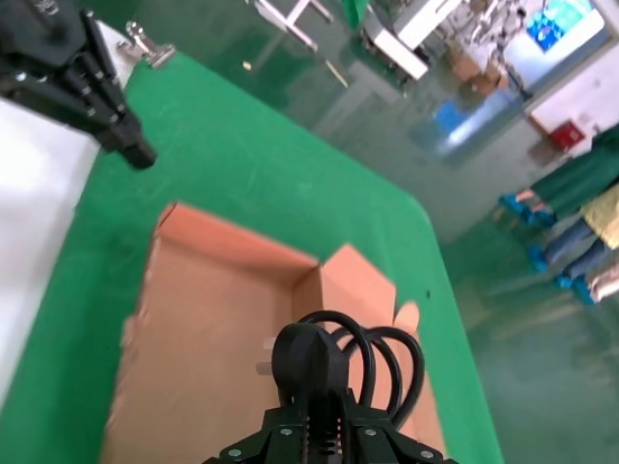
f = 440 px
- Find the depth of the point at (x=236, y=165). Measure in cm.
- The depth is 59.2 cm.
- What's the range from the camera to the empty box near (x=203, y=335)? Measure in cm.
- Roughly 40.8 cm.
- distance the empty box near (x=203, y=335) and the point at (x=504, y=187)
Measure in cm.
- Best guess: 430.3 cm.
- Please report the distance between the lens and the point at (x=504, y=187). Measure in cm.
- 420.1 cm or so.
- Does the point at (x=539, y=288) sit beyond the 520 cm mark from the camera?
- no
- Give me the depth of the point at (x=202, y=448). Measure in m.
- 0.349 m from the camera.
